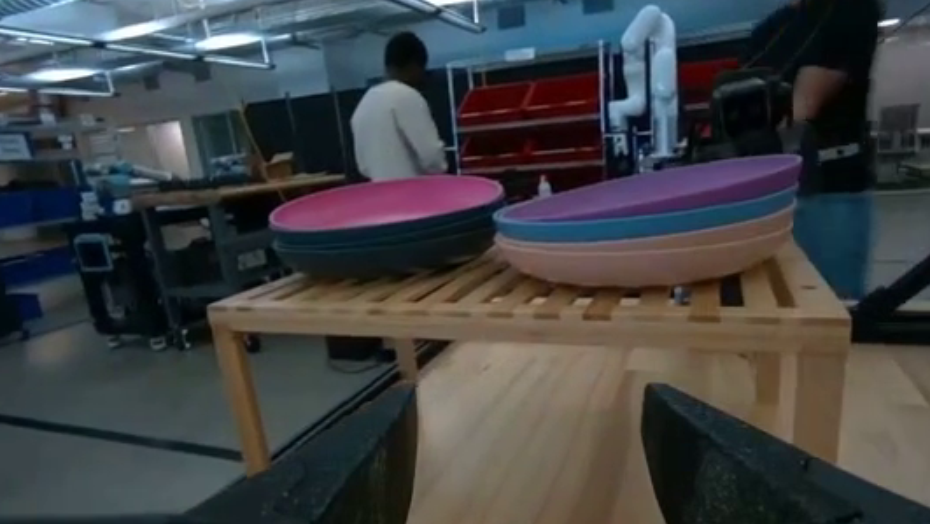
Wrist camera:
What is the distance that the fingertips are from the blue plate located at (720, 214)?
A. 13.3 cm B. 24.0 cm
B. 24.0 cm

